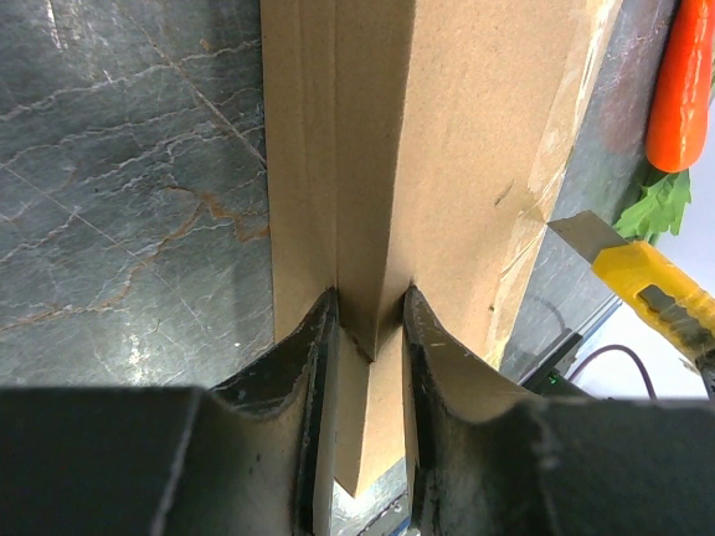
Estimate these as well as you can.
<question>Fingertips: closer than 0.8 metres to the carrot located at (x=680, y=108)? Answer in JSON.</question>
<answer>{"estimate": true}</answer>
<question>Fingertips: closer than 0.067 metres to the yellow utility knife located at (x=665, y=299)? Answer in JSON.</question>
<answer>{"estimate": false}</answer>
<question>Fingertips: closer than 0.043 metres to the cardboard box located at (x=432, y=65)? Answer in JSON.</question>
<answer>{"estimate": false}</answer>
